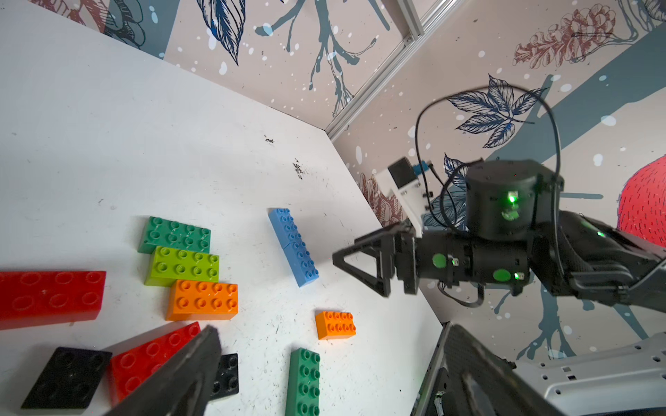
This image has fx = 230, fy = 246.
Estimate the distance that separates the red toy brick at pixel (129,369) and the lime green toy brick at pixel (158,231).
11.5 cm.
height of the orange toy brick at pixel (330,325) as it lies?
2.1 cm.
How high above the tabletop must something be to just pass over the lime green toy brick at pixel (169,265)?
2.4 cm.
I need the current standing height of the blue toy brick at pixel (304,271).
2.3 cm.
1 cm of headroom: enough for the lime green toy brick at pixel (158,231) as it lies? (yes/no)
No.
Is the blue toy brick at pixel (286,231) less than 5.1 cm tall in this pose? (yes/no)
Yes.
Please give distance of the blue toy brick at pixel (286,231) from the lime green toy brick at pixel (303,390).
20.4 cm.
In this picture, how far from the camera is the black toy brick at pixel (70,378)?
15.4 cm.
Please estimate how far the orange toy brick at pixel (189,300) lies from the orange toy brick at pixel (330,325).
19.1 cm.
